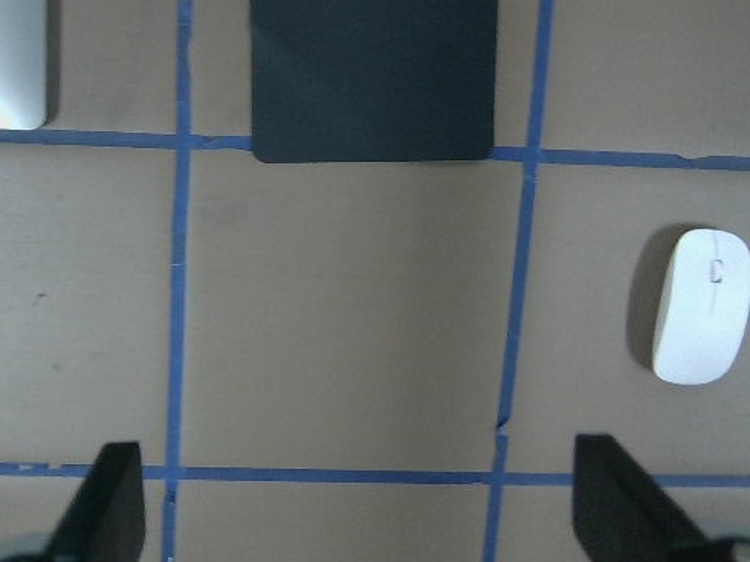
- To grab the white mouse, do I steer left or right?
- right
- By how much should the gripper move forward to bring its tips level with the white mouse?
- approximately 0.328 meters
